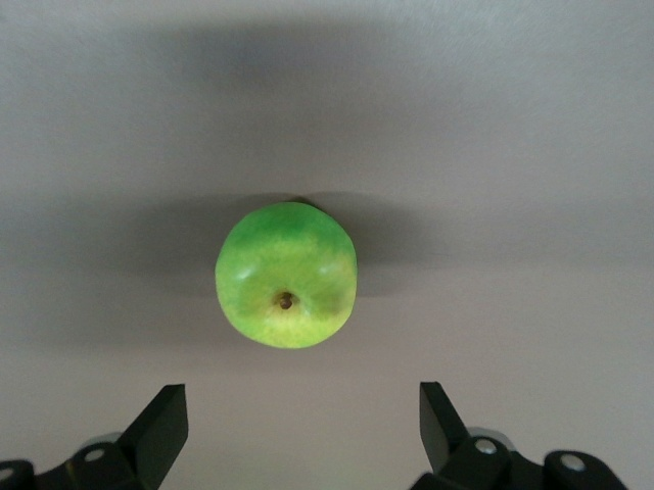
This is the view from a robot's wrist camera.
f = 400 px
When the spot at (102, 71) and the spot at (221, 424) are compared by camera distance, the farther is the spot at (221, 424).
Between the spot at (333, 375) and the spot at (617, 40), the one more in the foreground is the spot at (617, 40).
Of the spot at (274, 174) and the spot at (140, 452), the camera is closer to the spot at (140, 452).
